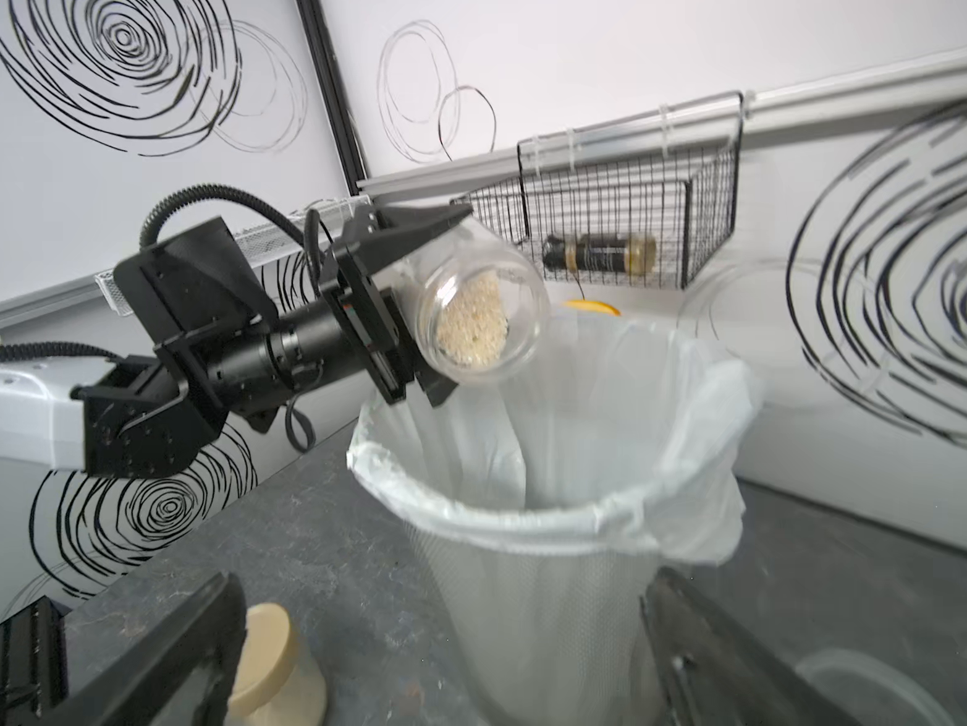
the rice horizontal offset from tool tip - right 13 mm
depth reading for the rice - 249 mm
